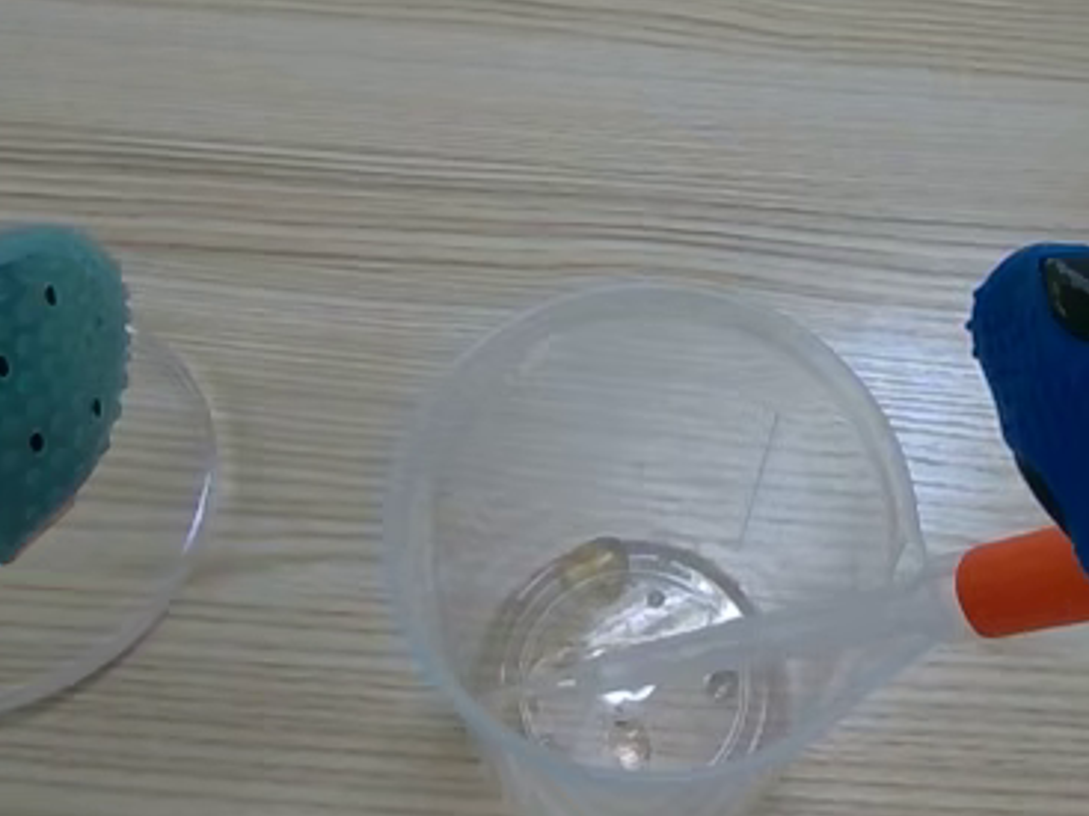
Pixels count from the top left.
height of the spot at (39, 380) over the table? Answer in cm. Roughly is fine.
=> It's 16 cm up.
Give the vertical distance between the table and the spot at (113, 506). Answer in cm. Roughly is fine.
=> Its height is 0 cm.
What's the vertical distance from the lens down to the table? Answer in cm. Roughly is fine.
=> The camera is at 25 cm.
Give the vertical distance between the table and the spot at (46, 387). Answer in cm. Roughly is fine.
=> It's 16 cm up.
